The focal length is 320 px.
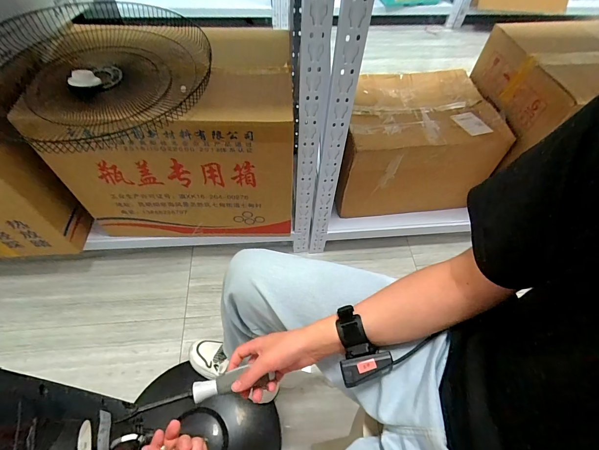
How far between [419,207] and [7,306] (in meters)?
1.42

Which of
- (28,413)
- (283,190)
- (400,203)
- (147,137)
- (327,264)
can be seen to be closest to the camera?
(28,413)

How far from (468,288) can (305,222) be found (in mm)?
656

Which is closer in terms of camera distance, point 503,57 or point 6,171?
point 6,171

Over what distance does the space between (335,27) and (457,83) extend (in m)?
0.69

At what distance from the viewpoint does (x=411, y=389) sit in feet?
1.40

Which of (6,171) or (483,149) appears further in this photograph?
(483,149)

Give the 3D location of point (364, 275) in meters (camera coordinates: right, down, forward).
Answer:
(0.104, 0.081, 0.510)

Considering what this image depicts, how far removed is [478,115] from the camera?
936 millimetres

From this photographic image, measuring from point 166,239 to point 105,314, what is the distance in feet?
1.03

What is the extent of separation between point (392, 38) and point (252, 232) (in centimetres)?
169.4

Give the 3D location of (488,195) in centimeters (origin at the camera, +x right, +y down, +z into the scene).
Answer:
(21.3, -3.3, 35.8)

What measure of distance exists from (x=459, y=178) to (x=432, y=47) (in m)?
1.52

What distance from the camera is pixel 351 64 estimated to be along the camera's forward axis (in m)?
0.58

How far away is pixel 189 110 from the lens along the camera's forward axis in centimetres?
66.0

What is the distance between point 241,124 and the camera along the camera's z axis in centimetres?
66.6

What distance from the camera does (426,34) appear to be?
6.683ft

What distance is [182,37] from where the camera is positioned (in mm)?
801

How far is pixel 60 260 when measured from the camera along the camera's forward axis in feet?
3.76

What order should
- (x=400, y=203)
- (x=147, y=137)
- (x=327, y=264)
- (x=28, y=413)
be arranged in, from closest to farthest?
(x=28, y=413) < (x=327, y=264) < (x=147, y=137) < (x=400, y=203)

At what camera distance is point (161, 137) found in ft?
2.28

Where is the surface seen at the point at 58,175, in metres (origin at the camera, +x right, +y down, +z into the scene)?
(-0.615, -0.127, 0.814)
